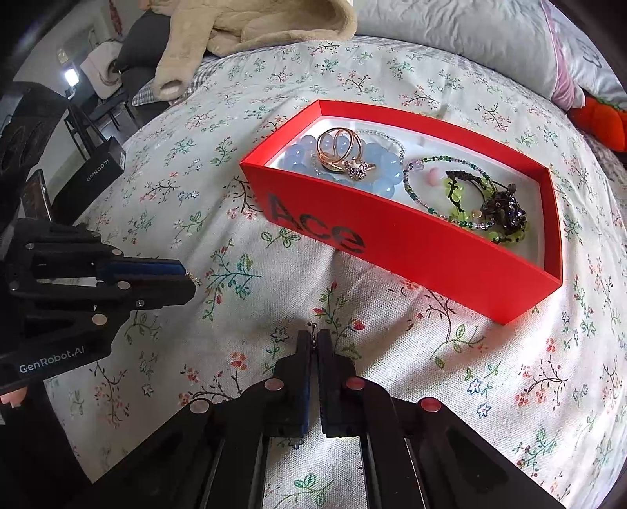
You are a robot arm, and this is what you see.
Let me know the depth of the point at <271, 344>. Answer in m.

0.133

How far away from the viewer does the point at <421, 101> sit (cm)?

24.4

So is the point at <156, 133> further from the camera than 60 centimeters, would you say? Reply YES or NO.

NO

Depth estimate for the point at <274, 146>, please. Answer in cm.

14.1

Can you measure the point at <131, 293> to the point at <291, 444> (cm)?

10.4

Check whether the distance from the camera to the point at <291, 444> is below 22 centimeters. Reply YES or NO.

YES

